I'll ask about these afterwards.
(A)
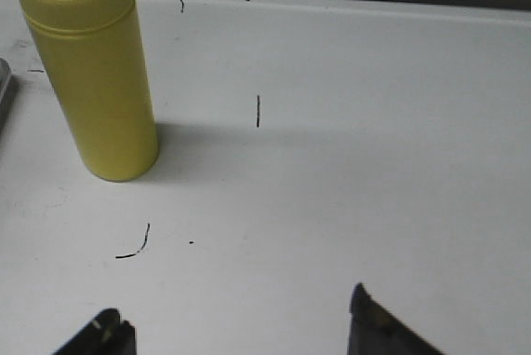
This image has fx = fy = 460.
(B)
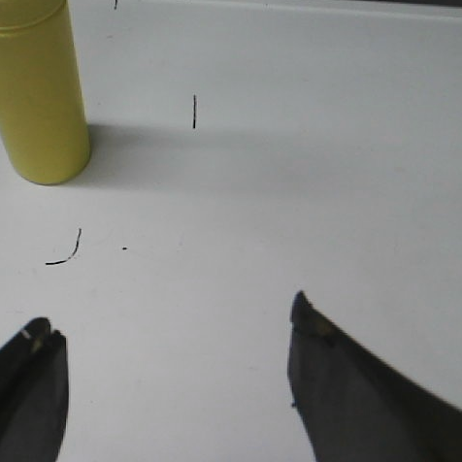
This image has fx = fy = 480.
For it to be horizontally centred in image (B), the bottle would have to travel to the right.
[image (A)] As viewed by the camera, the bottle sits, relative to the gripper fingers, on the left.
